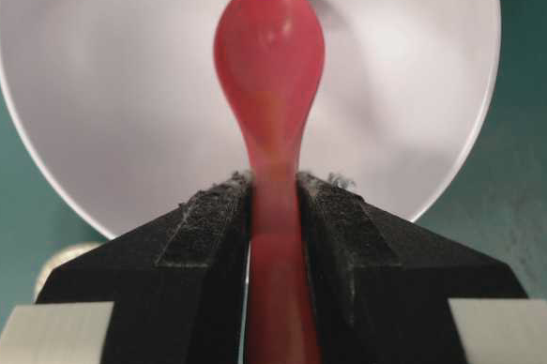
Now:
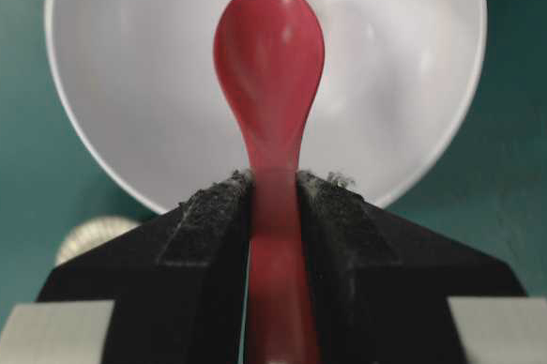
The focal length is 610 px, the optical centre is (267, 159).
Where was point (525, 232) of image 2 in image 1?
[541, 245]
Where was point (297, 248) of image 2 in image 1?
moved
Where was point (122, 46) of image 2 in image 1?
[83, 56]
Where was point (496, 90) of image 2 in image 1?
[513, 91]
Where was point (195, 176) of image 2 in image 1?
[172, 199]
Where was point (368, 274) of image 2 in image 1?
on the gripper
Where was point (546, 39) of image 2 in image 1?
out of view
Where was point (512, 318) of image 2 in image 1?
on the gripper
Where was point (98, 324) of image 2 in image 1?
on the gripper
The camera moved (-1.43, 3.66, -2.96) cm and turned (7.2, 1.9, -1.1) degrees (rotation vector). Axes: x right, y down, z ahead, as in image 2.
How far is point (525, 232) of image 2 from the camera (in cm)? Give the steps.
In image 1: (541, 245)
Lens distortion: small
With the camera's turn undone = (541, 245) rotated by (-7.2, -1.9, 1.1) degrees = (521, 328)
Shift in y = 328 - 232 = 96 px
Pixels from centre = 328 - 159 = 169 px
Depth = (focal length · move down - pixels from centre · move ahead) / shift = (610 · 3.66 - 169 · (-2.96)) / 96 = (2232.6 - (-500.24)) / 96 = 2732.84 / 96 = 28.5 cm
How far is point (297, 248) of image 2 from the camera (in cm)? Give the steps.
In image 1: it moved, so can't triangulate
Estimated depth ≈ 14.9 cm
